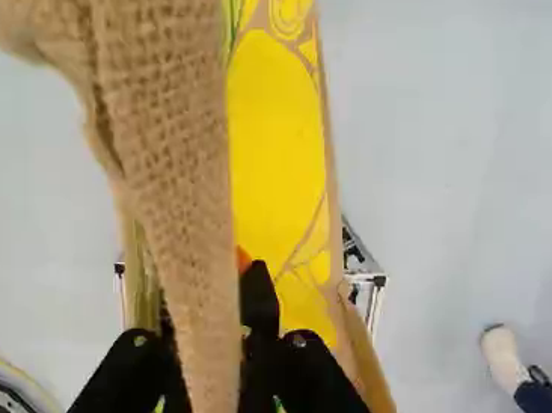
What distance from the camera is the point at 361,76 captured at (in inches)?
43.91

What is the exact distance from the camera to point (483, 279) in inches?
54.97

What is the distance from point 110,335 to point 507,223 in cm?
145.9

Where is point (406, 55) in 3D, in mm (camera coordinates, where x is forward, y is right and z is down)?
(1107, 370, -444)

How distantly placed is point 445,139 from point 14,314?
1666 mm

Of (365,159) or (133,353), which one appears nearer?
(133,353)

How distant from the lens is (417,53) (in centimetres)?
110.8

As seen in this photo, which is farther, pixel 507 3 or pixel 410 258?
pixel 410 258

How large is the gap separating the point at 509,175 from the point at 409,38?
54.4cm

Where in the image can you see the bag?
(157, 35)

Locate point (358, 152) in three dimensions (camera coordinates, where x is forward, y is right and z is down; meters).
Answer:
(1.198, 0.249, -0.173)

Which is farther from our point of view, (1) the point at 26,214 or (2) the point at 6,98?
(1) the point at 26,214

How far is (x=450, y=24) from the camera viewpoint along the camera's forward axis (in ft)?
3.569

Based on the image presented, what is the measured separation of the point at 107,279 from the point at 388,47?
120.2 cm

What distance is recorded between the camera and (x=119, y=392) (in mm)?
105

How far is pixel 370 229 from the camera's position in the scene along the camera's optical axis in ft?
4.246

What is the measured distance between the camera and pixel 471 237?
4.378ft

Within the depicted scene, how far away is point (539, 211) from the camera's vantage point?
1321 millimetres
